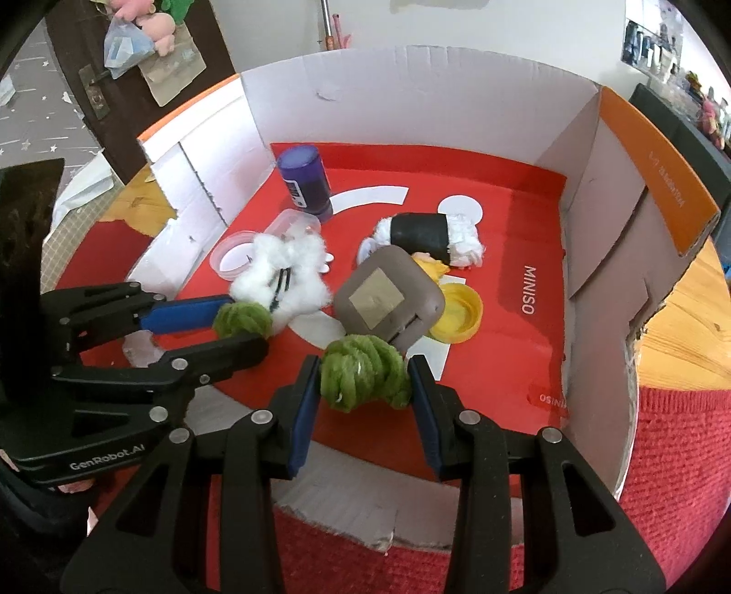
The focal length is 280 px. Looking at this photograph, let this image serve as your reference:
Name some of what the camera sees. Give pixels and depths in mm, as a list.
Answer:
- black-and-white sushi-roll plush (427, 236): 155 mm
- grey rounded case (389, 295): 131 mm
- red-floored white cardboard box (411, 92): 157 mm

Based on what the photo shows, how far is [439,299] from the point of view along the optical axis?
0.401 feet

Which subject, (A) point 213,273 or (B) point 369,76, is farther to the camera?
(A) point 213,273

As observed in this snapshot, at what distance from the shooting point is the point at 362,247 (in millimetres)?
166

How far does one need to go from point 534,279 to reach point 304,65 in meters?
0.221

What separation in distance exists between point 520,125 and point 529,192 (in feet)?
0.177

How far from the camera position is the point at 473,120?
0.512 ft

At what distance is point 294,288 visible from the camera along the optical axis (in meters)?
0.157

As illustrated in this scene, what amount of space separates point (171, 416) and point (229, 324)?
0.224 ft

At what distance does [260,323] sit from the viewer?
13.6 centimetres

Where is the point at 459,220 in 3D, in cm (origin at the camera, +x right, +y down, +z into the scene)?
(5.8, -4.3, 15.9)

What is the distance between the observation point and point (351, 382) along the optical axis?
97mm

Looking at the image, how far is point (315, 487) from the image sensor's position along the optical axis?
0.265 feet

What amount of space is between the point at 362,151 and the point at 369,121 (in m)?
0.028

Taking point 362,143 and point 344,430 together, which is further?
point 362,143

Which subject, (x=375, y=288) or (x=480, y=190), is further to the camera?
(x=480, y=190)

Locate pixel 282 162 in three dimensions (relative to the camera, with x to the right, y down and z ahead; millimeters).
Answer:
(-49, -78, 153)

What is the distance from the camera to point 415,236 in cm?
15.6
